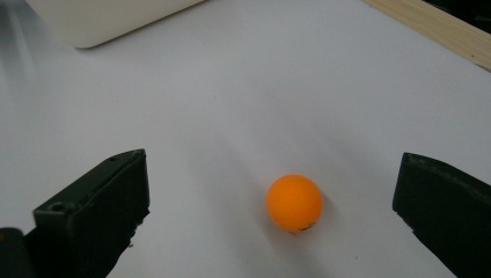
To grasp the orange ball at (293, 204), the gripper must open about 1.6 in.
